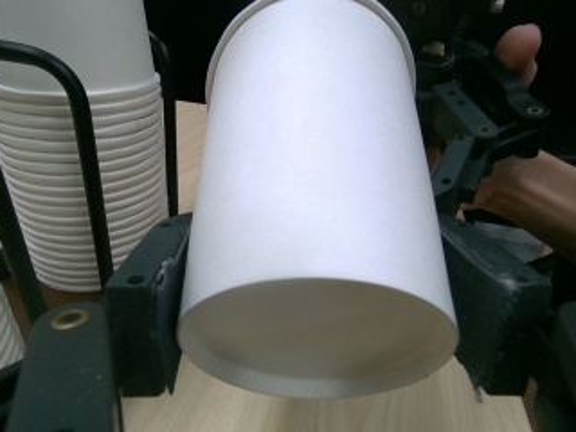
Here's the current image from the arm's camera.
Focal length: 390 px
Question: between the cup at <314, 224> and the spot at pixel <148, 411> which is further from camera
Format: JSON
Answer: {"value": "spot at pixel <148, 411>"}

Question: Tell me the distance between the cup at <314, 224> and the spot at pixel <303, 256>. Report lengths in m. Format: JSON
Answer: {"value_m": 0.006}

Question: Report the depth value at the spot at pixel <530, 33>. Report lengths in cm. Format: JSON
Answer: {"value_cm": 18.3}

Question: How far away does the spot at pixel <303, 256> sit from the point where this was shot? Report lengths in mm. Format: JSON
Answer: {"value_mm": 60}

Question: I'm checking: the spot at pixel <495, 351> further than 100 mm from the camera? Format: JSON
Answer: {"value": false}

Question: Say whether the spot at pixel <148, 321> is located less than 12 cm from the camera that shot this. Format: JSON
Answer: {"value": true}

